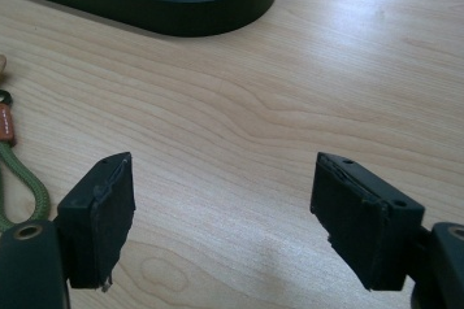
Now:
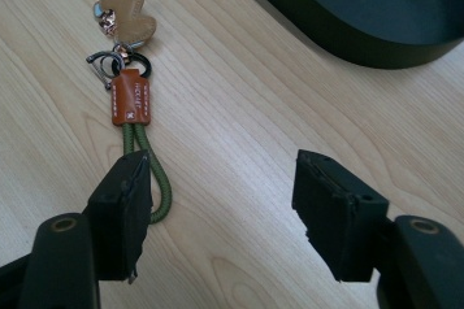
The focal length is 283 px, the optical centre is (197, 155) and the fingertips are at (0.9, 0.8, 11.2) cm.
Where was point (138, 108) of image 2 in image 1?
out of view
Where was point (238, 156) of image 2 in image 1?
[114, 138]
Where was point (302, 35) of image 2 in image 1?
[147, 32]
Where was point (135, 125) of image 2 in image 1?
out of view
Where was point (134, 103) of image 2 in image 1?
out of view
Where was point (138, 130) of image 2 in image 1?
[0, 148]
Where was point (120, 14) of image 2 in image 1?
out of view
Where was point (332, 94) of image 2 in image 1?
[187, 62]
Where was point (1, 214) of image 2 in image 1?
out of view
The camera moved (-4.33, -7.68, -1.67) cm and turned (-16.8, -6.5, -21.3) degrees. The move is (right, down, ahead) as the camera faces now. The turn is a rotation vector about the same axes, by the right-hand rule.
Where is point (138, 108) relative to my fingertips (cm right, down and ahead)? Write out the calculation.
Same point in image 1: out of view, so can't triangulate
Estimated depth ≈ 18.5 cm
Right of the camera = (x - centre x) × depth / focal length = (138 - 197) × 18.5 / 283 = -3.9 cm
Down from the camera = (y - centre y) × depth / focal length = (108 - 155) × 18.5 / 283 = -3.1 cm
From the fingertips = (right, down, depth) - fingertips = (-3.9, -3.1, 18.5) - (0.9, 0.8, 11.2) = (-4.8, -3.9, 7.3) cm
Between the fingers? no
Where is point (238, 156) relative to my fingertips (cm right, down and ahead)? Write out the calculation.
Same point in image 1: (114, 138)
Lens distortion: small
With the camera's turn undone = (114, 138) rotated by (16.8, 6.5, 21.3) degrees = (171, 29)
Parallax in y = 29 - 156 = -127 px
Pixels from centre = 29 - 155 = -126 px
Depth = (focal length × move down - pixels from centre × move ahead) / parallax = (283 × (-7.68) - (-126) × (-1.67)) / (-127) = (-2173.44 - 210.42) / (-127) = -2383.86 / (-127) = 18.8 cm
Right of the camera = (x - centre x) × depth / focal length = (238 - 197) × 18.8 / 283 = 2.7 cm
Down from the camera = (y - centre y) × depth / focal length = (156 - 155) × 18.8 / 283 = 0.1 cm
From the fingertips = (right, down, depth) - fingertips = (2.7, 0.1, 18.8) - (0.9, 0.8, 11.2) = (1.8, -0.7, 7.6) cm
Between the fingers? no
